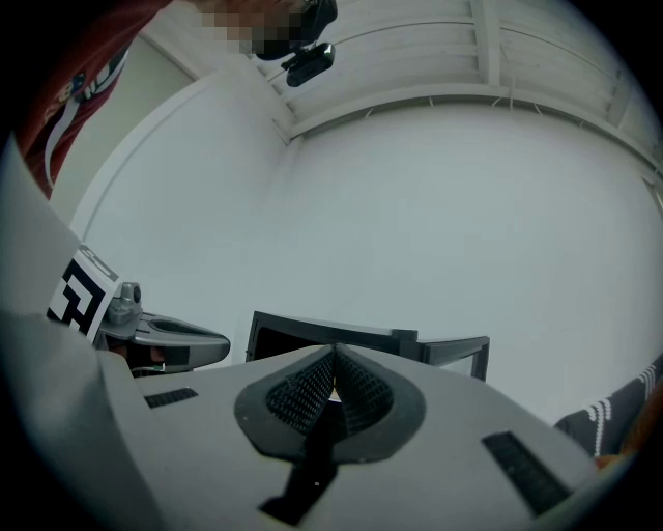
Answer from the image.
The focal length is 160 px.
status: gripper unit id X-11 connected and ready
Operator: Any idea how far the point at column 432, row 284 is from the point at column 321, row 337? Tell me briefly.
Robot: roughly 21.3in
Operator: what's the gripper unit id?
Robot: it's X-11
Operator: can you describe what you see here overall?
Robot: it's a wide fisheye view of a room with plain white walls and a white beamed ceiling. a pale gripper part with dark textured pads fills the bottom, with some dark and grey equipment just behind it. someone in a red top is partly visible at the upper left, with their face blurred out.
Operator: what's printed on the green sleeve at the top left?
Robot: the clothing at the top left is actually red, with some white and dark markings on it.
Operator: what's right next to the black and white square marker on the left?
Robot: a grey and black device with a rounded end is right next to the marker.
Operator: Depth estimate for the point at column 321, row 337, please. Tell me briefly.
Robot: 11.2in or so.
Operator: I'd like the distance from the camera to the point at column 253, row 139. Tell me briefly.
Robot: It's about 45.7in away.
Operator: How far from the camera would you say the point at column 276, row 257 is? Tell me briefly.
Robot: The point at column 276, row 257 sits about 39.3in away.
